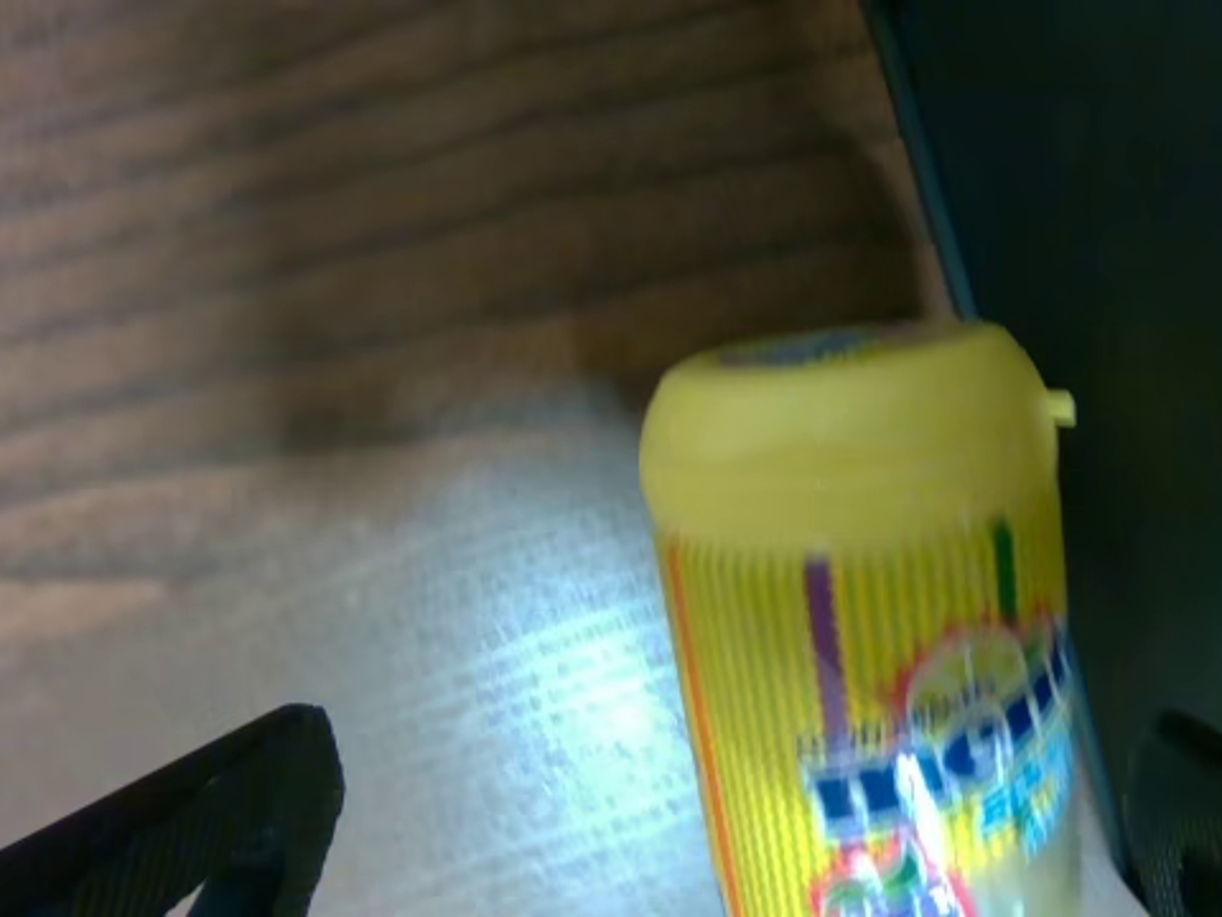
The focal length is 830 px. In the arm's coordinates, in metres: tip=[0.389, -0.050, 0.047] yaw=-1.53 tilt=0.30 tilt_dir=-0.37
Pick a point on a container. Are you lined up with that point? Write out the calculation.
Container: at (854, 497)
Going straight down, the gripper lands at: (711, 712)
Gap right in the picture ≈ 0.015 m
Gap up in the picture ≈ 0.029 m
Picture right, in the arm's axes = (cos(yaw), sin(yaw)) = (cos(-1.53), sin(-1.53)) = (0.041, -0.999)
Picture up, in the arm's axes = (-sin(yaw), cos(yaw)) = (0.999, 0.041)
Move = gap right × picture right + gap up × picture up = 0.015 × (0.041, -0.999) + 0.029 × (0.999, 0.041) = (0.030, -0.014) m
New position = tip + move = (0.389, -0.050) + (0.030, -0.014) = (0.419, -0.064) m
Length of the move = √(0.030² + (-0.014)²) = 0.033 m
Lined up (within 0.02 m)? 0.033 ≥ 0.02, so no
